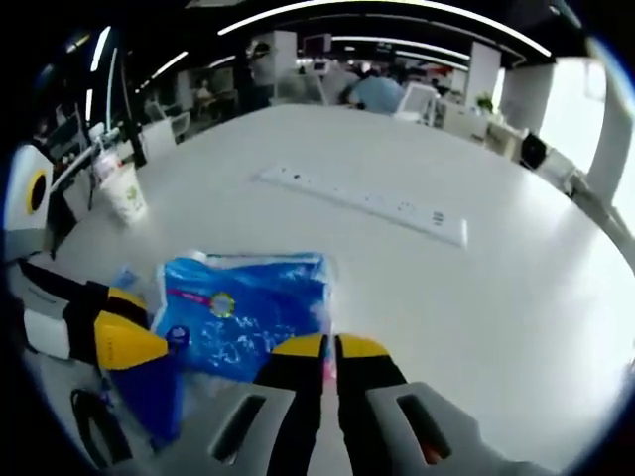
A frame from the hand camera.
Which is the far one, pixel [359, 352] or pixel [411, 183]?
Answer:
pixel [411, 183]
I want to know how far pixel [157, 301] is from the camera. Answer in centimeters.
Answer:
13.8 centimetres
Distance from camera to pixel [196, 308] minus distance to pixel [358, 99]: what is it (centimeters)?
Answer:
-155.6 centimetres
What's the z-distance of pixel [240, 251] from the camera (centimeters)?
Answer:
19.3 centimetres
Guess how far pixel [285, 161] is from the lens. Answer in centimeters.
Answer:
33.3 centimetres
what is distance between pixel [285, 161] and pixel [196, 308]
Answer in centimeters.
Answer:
28.0 centimetres
